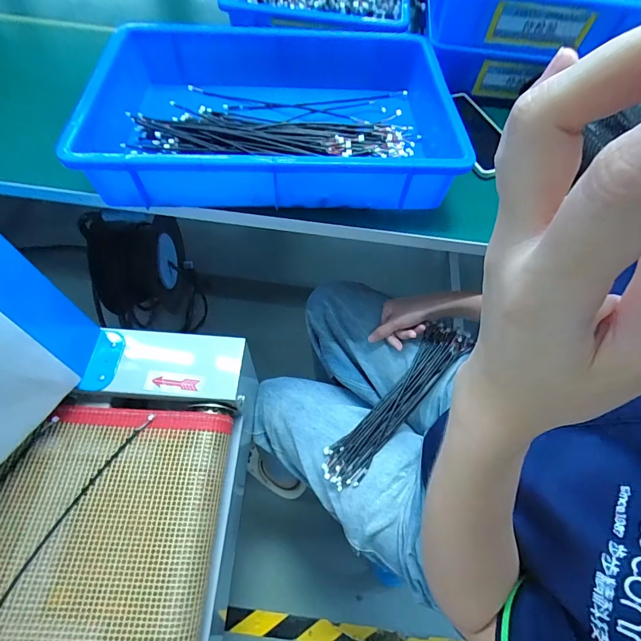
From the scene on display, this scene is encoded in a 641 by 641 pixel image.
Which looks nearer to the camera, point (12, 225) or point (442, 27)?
point (442, 27)

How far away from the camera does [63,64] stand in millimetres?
741

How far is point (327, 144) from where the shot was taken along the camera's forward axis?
17.10 inches

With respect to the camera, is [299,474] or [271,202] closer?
[271,202]

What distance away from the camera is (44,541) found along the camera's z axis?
14.60 inches

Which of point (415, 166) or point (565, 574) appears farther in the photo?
point (415, 166)

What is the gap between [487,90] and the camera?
55.0cm

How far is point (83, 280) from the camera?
3.854ft

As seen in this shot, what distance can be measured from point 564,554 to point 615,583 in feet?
0.076

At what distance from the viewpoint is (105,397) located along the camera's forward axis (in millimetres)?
458

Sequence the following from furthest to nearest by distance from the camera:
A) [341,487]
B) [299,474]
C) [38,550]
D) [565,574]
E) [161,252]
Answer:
[161,252]
[299,474]
[341,487]
[38,550]
[565,574]

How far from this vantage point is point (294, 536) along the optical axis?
0.894m

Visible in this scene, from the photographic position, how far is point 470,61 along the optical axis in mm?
516

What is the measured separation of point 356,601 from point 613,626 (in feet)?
2.700

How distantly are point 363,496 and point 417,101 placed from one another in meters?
0.579

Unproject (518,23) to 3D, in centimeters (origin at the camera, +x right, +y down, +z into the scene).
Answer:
(26.9, -40.2, 48.7)

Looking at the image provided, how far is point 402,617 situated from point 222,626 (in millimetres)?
403

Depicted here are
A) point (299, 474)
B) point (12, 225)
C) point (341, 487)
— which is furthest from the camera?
point (12, 225)

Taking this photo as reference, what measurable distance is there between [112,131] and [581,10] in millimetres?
642

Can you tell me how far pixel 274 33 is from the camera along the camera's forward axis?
51.8 centimetres

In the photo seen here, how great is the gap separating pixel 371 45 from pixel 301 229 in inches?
12.60

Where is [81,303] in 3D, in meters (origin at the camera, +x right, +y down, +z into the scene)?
(-0.758, -0.053, 1.138)

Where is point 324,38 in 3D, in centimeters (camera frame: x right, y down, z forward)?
(0.6, -41.7, 53.2)
